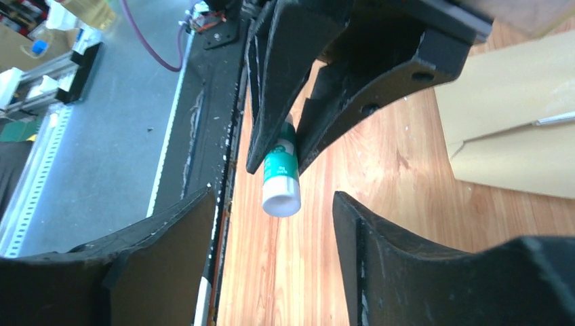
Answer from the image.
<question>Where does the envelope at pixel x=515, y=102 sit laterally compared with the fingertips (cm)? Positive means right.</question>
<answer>21.4</answer>
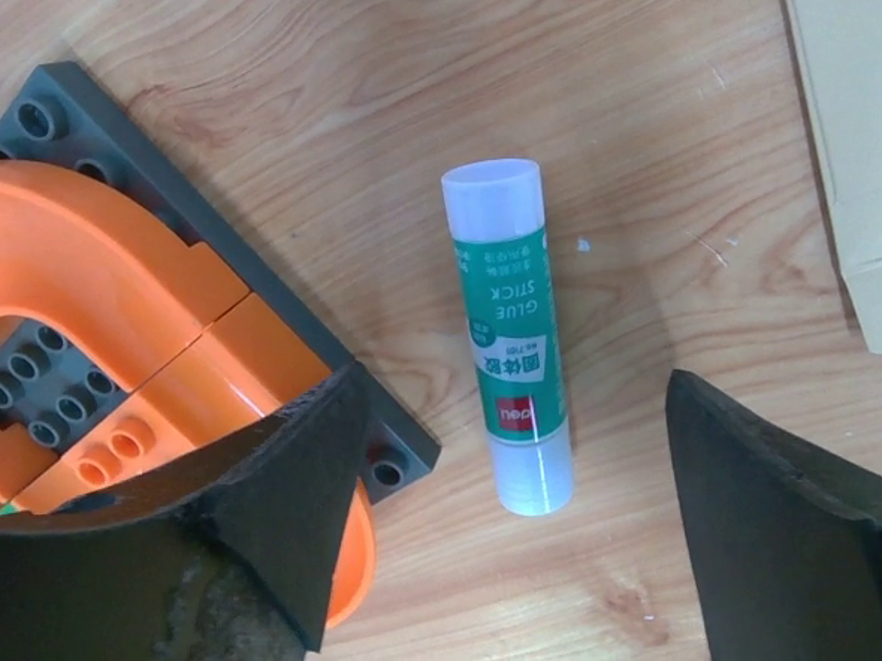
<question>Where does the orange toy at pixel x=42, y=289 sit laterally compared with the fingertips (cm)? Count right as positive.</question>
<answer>-10.4</answer>
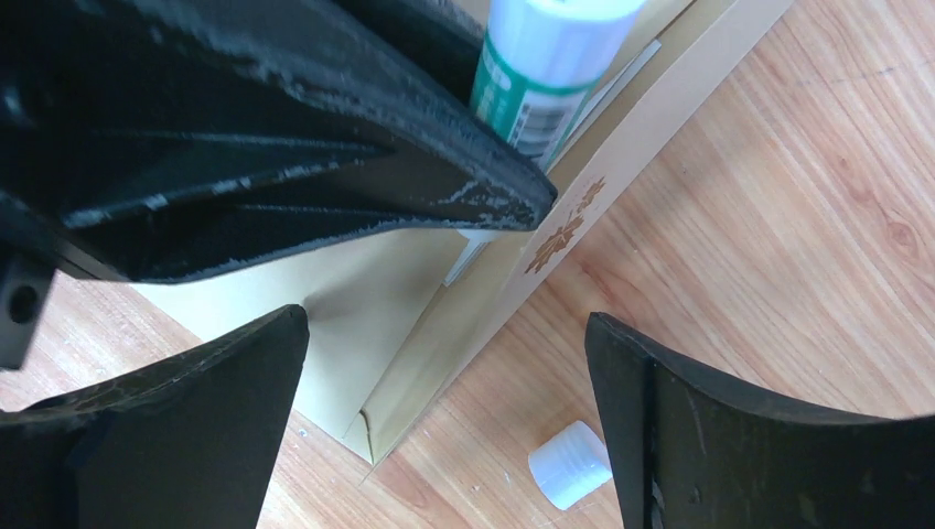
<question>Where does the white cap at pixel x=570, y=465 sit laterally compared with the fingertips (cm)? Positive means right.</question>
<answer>3.9</answer>
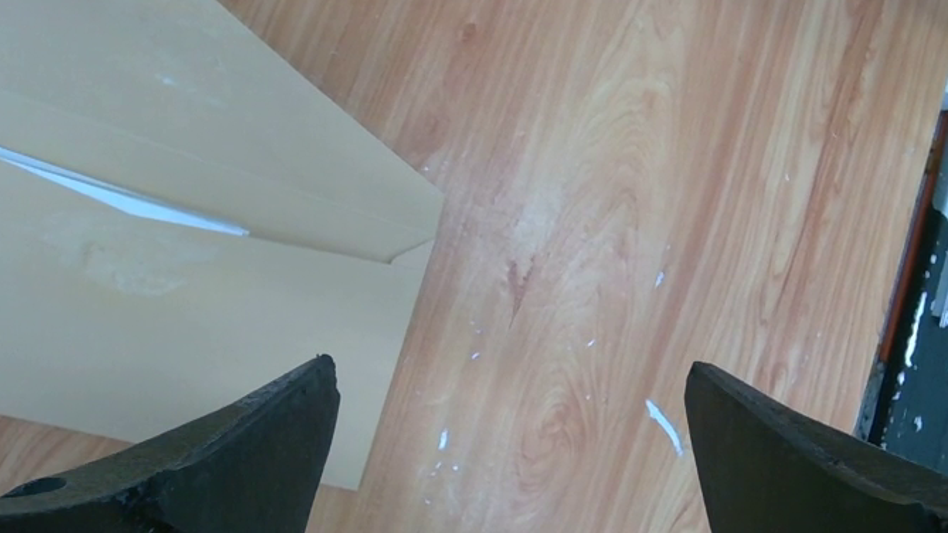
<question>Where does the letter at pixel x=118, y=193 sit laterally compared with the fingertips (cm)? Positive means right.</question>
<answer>-14.7</answer>
